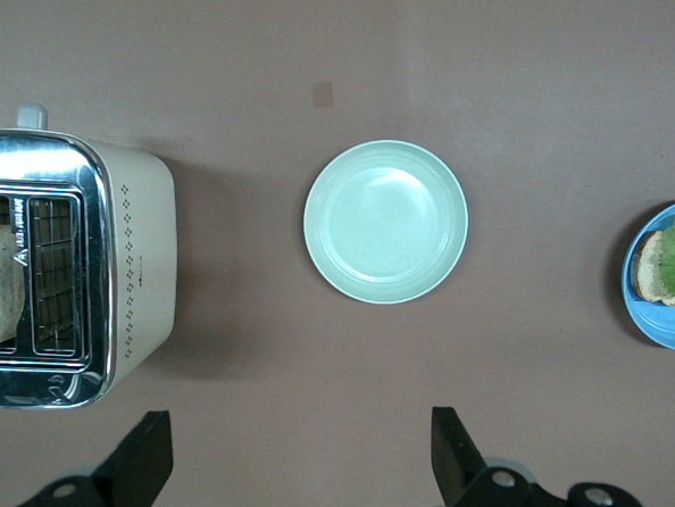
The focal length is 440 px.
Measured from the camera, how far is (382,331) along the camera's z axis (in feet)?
1.884

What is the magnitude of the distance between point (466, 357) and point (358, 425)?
0.171 m

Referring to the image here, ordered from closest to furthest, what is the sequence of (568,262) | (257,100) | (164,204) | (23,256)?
(23,256)
(164,204)
(257,100)
(568,262)

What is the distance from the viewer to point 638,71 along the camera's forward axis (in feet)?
1.770

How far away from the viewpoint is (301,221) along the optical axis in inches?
21.78

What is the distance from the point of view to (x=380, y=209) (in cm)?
54.6

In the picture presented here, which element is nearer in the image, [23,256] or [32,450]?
[23,256]

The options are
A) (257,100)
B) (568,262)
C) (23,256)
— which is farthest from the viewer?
(568,262)

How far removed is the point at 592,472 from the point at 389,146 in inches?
20.72

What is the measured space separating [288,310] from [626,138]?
47.8cm

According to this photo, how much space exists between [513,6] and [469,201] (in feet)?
0.780

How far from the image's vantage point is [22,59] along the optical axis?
0.519 meters

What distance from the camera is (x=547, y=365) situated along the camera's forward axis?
1.923ft

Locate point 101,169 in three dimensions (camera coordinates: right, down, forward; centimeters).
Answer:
(-19.9, -7.1, 36.7)

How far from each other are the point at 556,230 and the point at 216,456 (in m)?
0.539

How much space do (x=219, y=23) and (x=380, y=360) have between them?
46.4 centimetres

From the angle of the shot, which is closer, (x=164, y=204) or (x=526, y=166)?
(x=164, y=204)

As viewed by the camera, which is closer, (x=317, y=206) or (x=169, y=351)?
(x=317, y=206)

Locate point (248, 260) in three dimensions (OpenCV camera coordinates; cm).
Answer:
(-11.3, 0.9, 55.8)

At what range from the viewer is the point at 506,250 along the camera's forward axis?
56.5cm

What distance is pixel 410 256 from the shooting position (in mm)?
553

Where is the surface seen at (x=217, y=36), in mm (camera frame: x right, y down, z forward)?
(-144, -259, 522)

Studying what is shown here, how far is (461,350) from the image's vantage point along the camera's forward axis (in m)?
0.580
